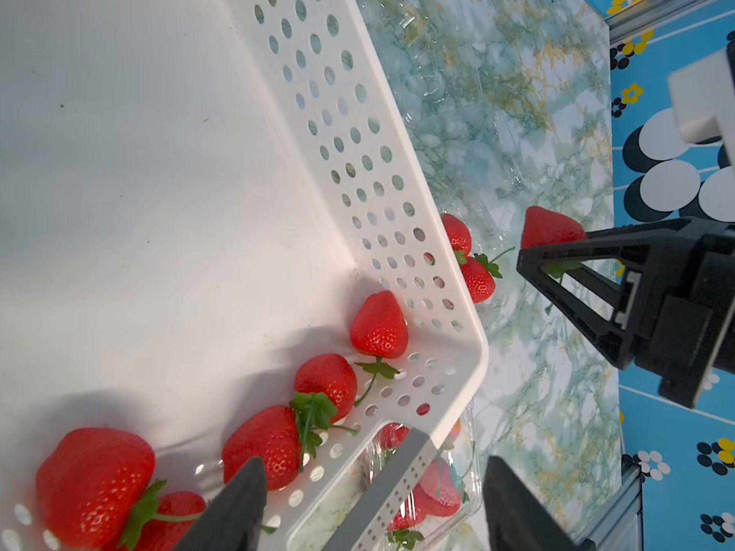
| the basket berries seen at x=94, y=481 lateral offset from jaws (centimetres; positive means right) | -11.3 |
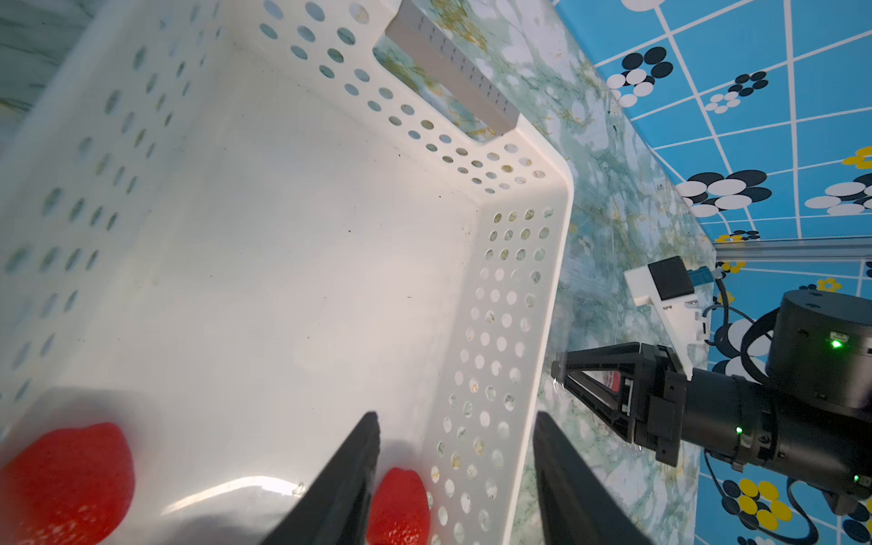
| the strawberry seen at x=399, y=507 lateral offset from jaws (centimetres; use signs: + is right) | -3.2 |
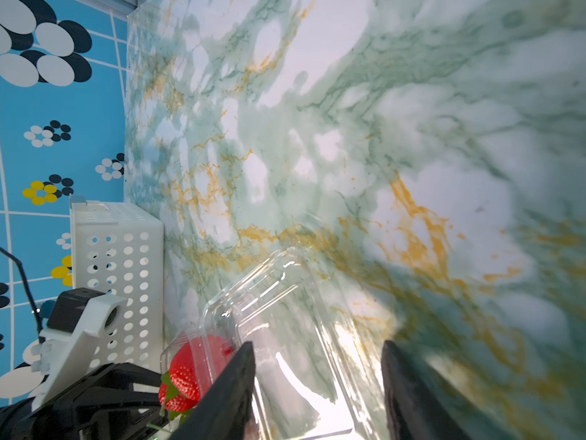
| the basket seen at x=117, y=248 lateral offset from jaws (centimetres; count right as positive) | -21.7 |
